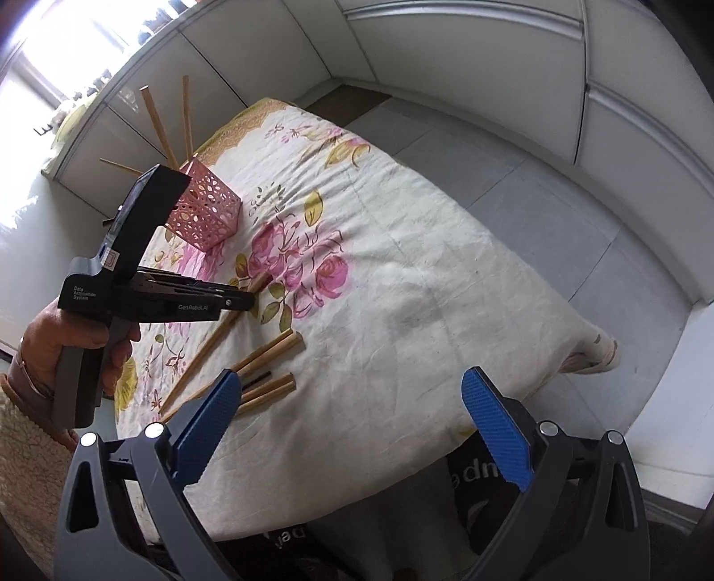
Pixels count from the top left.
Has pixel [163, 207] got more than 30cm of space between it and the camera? No
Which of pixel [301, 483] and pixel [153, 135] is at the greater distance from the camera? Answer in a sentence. Comparing how far pixel [301, 483] and pixel [153, 135] are from the camera, the farther is pixel [153, 135].
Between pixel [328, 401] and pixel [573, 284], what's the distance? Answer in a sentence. The distance separating pixel [328, 401] and pixel [573, 284] is roughly 49.6cm.
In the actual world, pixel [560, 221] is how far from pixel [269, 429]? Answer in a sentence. The distance from pixel [560, 221] to pixel [269, 429] is 62.8cm.
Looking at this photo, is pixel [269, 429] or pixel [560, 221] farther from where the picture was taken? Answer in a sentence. Between pixel [269, 429] and pixel [560, 221], the object deeper in the scene is pixel [560, 221].
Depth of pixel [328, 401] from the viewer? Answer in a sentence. Measured from the camera, pixel [328, 401] is 18.8cm away.
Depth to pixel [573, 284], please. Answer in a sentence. In this image, the depth of pixel [573, 284] is roughly 40.1cm.
